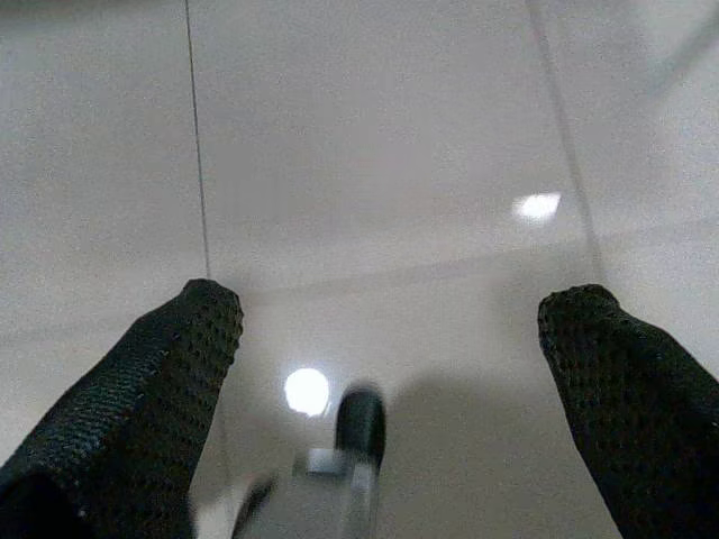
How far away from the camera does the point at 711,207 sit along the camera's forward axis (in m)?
0.62

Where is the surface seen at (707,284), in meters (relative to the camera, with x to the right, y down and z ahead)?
(0.460, 0.027, 0.594)

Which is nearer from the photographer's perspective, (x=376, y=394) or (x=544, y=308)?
(x=544, y=308)

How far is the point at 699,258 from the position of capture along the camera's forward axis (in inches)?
23.79

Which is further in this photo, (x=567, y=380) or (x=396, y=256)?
(x=396, y=256)

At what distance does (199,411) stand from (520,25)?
790 millimetres

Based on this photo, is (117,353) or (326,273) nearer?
(117,353)

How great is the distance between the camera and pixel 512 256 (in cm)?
63.1

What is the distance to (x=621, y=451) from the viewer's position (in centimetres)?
7.1

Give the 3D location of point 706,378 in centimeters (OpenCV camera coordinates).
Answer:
(4.8, 1.6, 6.3)

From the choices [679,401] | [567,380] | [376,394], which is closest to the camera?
[679,401]

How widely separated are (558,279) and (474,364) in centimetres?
16.6

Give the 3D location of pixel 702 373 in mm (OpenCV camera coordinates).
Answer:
(49, 16, 64)

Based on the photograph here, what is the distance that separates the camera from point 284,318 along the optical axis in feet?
2.12

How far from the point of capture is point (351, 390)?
2.025 ft

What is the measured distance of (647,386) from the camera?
0.07 m

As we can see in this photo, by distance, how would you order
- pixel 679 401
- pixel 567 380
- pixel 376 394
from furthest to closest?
pixel 376 394
pixel 567 380
pixel 679 401

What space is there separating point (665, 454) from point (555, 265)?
23.89 inches

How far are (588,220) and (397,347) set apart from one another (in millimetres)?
322

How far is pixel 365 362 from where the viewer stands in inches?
24.53

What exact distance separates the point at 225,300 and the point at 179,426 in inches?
1.02

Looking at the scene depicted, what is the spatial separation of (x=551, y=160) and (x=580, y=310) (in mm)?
641

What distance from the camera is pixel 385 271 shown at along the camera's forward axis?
25.42 inches
